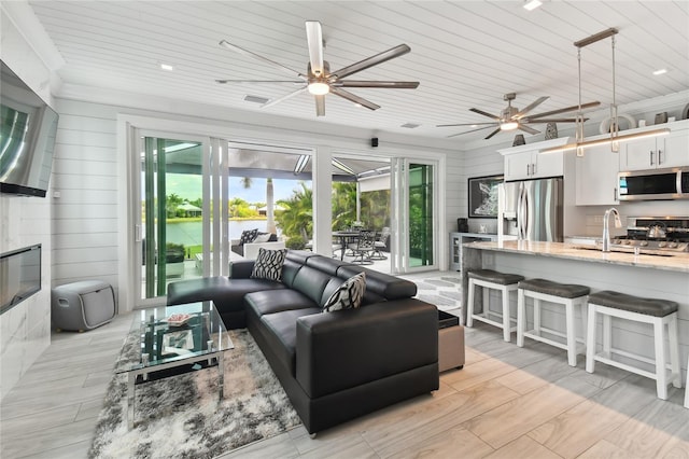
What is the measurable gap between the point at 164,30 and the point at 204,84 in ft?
3.94

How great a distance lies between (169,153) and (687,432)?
5656 mm

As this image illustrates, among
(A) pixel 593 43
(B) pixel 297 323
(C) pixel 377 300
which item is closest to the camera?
(B) pixel 297 323

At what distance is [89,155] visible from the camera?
409 cm

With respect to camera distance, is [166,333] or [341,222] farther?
[341,222]

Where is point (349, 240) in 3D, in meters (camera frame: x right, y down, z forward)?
(0.14, 0.33, 9.71)

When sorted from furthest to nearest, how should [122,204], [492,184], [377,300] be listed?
1. [492,184]
2. [122,204]
3. [377,300]

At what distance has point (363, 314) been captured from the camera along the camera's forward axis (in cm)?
213

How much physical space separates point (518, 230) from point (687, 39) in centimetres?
306

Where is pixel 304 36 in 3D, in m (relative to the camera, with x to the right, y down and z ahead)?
(-0.36, -1.71, 2.91)

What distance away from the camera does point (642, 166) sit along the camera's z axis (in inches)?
175

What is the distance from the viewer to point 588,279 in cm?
297

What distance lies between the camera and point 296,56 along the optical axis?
3309 mm

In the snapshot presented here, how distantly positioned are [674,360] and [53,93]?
649cm

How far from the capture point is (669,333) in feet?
7.88

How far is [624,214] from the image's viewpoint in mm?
4891

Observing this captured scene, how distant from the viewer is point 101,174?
416 centimetres

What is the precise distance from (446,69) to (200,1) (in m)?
2.49

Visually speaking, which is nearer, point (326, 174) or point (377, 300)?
point (377, 300)

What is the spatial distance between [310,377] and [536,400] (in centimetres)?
162

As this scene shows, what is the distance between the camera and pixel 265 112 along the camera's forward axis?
5141 millimetres

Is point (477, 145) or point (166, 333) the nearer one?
point (166, 333)

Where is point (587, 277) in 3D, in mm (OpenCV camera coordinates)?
(2201, 434, 2980)
